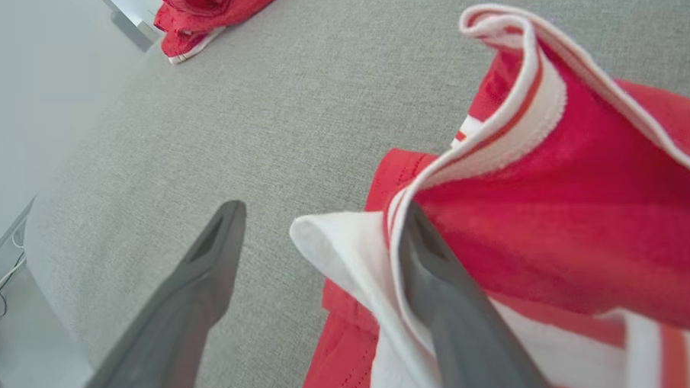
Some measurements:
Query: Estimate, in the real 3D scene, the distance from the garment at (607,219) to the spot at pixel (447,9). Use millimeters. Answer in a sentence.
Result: Going straight from the garment at (607,219) to the spot at pixel (447,9) covers 168 millimeters.
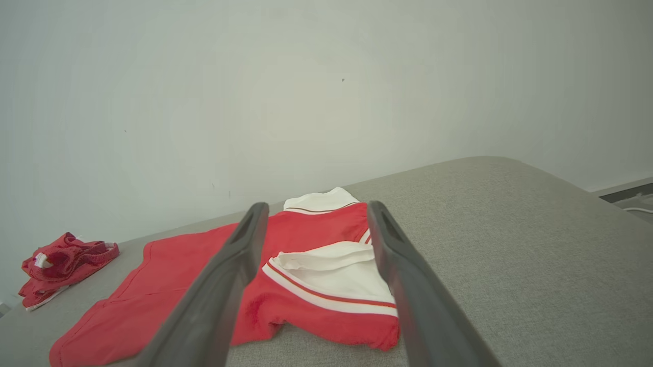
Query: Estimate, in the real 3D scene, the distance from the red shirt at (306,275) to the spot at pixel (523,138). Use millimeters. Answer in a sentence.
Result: Going straight from the red shirt at (306,275) to the spot at pixel (523,138) covers 630 millimeters.
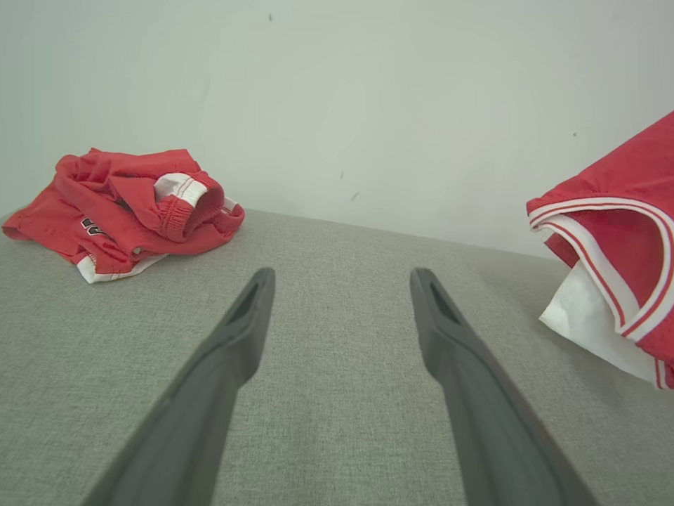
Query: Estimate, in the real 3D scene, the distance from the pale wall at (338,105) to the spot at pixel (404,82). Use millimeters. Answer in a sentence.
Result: Going straight from the pale wall at (338,105) to the spot at pixel (404,82) covers 109 millimeters.
